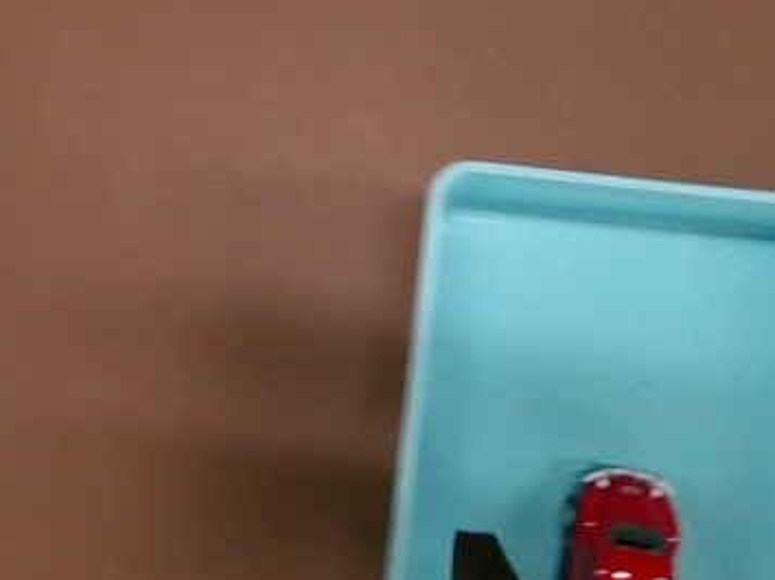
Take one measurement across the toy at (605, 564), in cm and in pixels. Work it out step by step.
Real span ≈ 4.7 cm
Endpoints: (563, 560), (674, 572)
Apparent span = √((674 − 563)² + (572 − 560)²) = 112 px
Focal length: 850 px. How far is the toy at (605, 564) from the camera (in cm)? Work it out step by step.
Distance from the camera = focal length × real span ÷ apparent span = 850 × 4.7 ÷ 112 = 35.7 cm
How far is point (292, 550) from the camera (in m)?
0.415
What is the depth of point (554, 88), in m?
0.400
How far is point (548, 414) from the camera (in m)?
0.399
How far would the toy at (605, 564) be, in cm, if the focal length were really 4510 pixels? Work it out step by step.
Distance from the camera = focal length × real span ÷ apparent span = 4510 × 4.7 ÷ 112 = 189.3 cm
